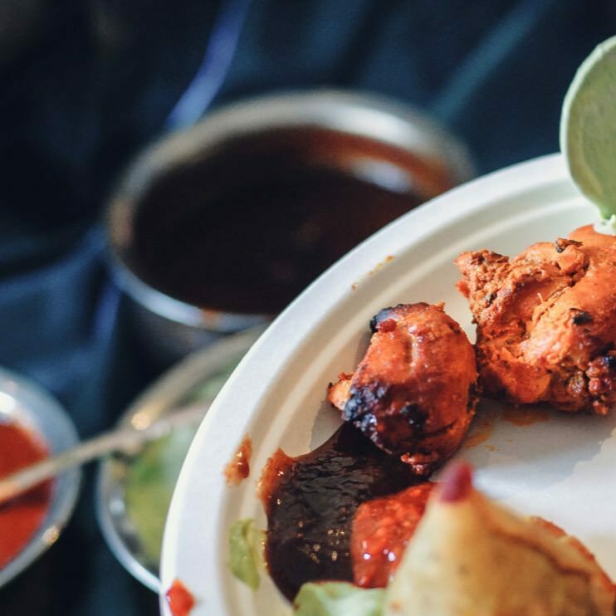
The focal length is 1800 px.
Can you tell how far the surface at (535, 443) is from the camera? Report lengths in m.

0.543 m

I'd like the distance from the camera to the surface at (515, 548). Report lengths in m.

0.477 m

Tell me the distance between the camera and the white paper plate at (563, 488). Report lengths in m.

0.530 m

